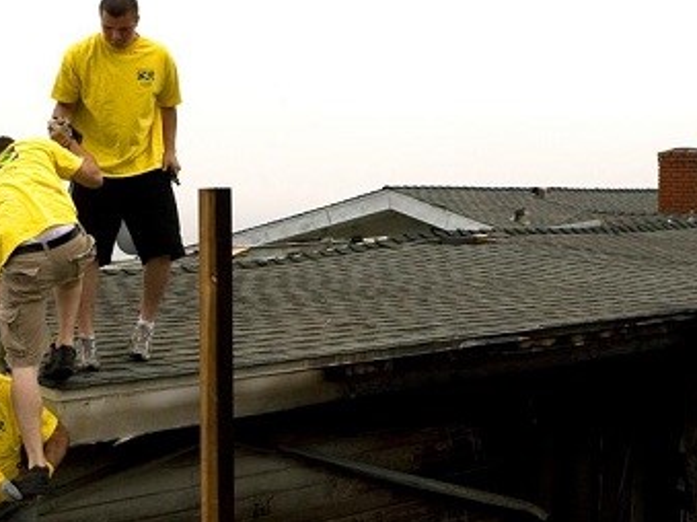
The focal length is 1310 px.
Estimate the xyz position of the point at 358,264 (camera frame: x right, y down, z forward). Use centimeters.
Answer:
(9, 3, 1181)

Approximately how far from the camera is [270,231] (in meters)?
19.8

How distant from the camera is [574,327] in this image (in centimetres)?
849

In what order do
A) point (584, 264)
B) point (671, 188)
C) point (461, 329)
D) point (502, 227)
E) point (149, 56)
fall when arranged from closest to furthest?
point (149, 56)
point (461, 329)
point (584, 264)
point (502, 227)
point (671, 188)

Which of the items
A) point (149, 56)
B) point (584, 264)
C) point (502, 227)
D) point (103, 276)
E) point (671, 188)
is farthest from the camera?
point (671, 188)

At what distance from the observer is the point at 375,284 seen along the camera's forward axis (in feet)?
33.9

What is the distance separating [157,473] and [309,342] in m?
1.12

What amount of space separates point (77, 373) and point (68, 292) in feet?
1.39

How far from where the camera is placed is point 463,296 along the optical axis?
9775mm

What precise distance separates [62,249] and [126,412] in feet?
2.77

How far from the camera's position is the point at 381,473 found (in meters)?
8.46

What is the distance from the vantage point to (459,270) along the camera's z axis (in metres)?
11.5

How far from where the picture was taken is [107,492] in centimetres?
716

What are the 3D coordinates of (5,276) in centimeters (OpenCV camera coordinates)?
(-149, 7, 582)

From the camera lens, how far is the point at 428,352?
7561 mm

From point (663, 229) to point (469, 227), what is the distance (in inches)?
113

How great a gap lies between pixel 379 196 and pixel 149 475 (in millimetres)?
12345

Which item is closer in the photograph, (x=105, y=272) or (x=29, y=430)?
(x=29, y=430)

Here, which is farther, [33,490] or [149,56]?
[149,56]

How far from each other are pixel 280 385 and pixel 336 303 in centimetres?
237

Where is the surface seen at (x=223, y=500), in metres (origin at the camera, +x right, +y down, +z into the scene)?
(-0.49, 0.93, 5.09)

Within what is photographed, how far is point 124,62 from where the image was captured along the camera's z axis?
21.8 feet

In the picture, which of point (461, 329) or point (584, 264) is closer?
point (461, 329)
